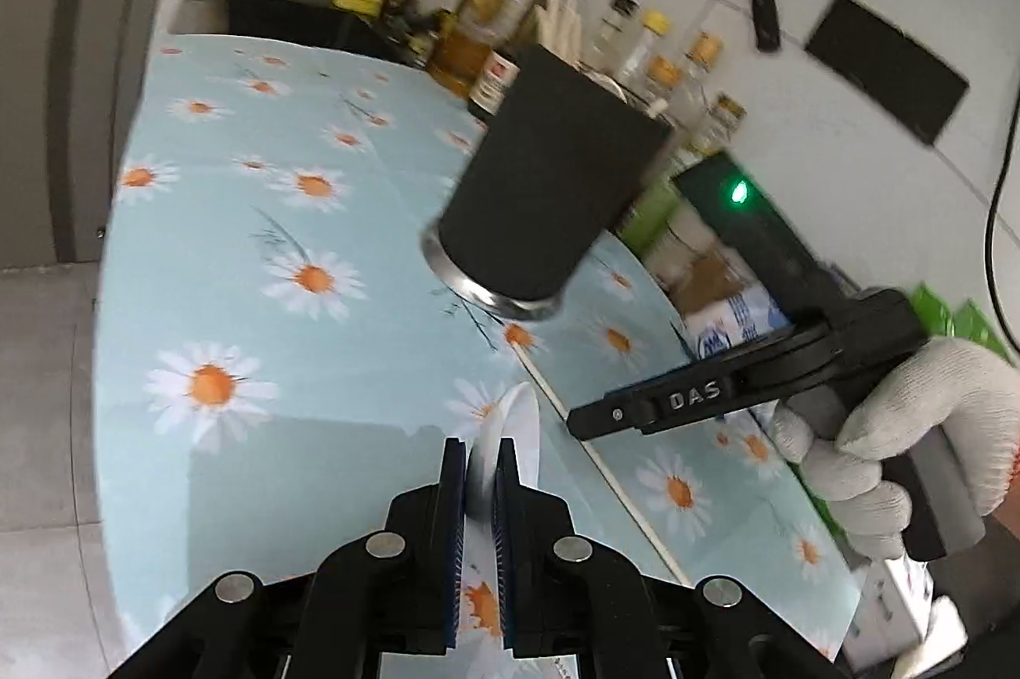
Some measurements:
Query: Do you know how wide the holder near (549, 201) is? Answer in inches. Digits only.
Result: 4.0
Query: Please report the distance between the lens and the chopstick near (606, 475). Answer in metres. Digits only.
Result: 0.268
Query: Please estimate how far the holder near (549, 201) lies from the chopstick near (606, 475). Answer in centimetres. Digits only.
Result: 16.5
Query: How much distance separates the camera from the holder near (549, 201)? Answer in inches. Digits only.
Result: 11.1
